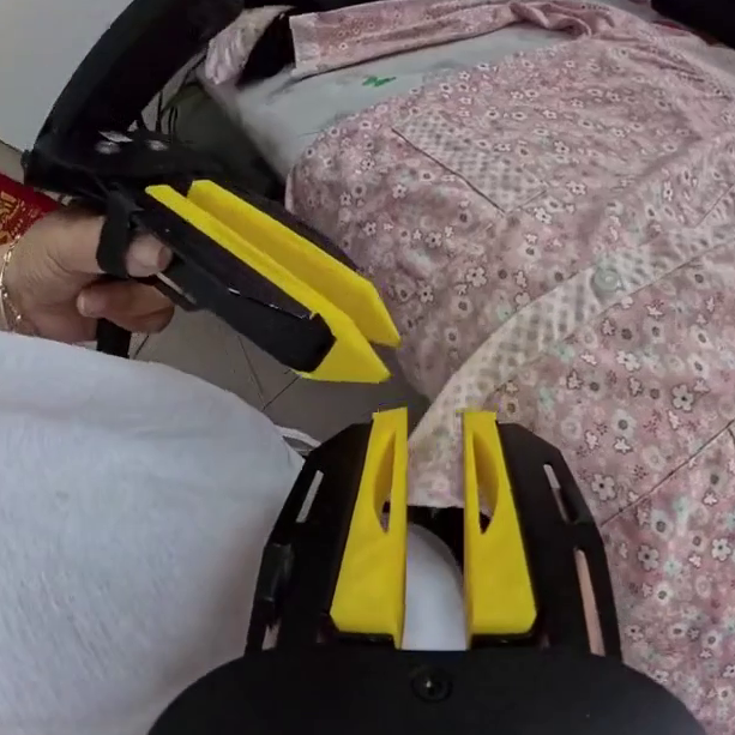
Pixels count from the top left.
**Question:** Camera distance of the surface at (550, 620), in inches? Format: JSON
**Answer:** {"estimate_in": 1.8}

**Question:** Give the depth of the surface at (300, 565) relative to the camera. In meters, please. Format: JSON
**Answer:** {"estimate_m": 0.066}

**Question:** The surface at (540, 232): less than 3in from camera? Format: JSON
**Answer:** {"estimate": false}

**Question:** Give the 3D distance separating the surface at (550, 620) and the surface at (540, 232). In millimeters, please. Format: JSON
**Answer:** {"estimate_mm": 194}

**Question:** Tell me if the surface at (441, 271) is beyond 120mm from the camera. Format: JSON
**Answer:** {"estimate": true}

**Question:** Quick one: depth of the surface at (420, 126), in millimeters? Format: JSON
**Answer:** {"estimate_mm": 244}

